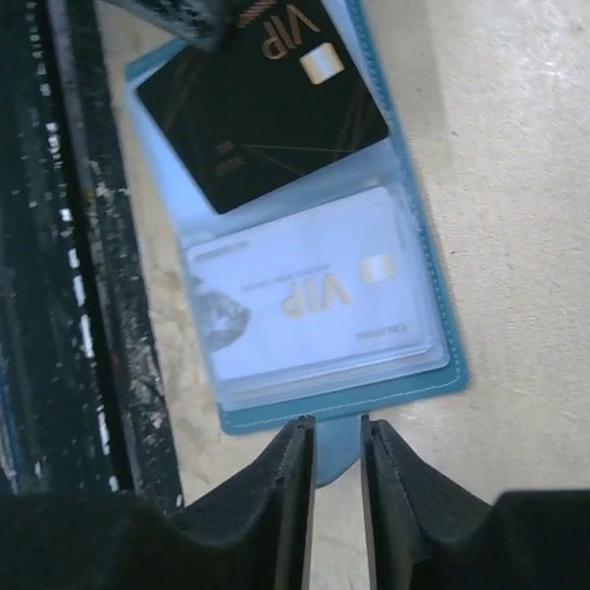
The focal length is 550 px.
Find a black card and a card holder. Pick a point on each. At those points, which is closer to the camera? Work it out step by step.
Black card: at (263, 110), depth ≈ 17.3 cm
Card holder: at (326, 329), depth ≈ 19.8 cm
Depths: 17.3 < 19.8
Closer: black card
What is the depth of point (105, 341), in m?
0.254
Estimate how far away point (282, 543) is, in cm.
6.8
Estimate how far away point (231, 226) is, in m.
0.211
